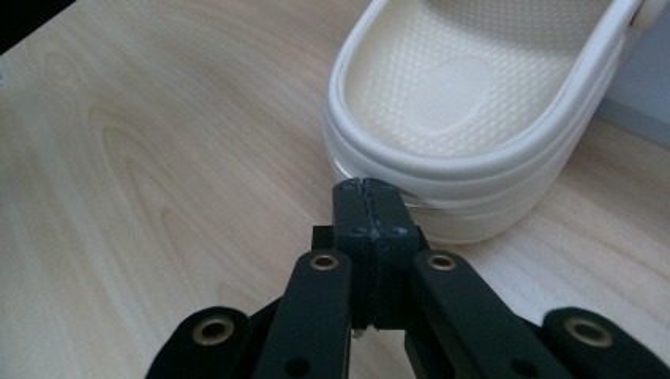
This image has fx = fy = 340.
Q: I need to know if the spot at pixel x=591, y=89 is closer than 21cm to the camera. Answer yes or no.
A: yes
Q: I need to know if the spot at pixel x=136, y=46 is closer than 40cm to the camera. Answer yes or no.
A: yes
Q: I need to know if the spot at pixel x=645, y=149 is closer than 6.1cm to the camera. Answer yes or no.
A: no
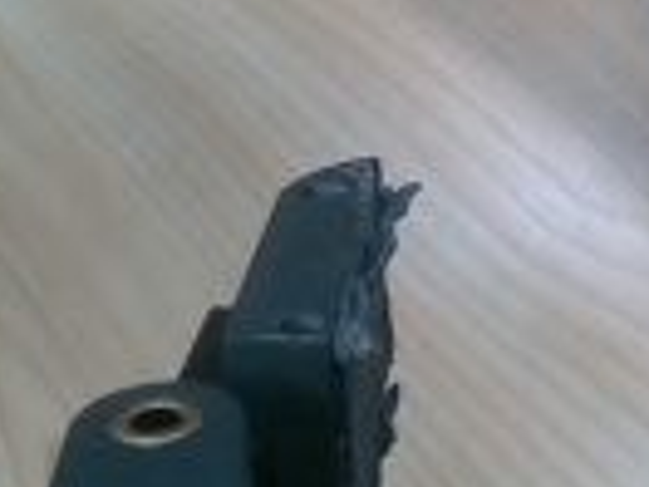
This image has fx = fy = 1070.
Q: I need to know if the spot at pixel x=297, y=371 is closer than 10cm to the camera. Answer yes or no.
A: yes
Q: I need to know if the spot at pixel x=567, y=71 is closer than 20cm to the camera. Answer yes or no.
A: no
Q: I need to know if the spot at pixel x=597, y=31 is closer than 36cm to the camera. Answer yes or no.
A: yes
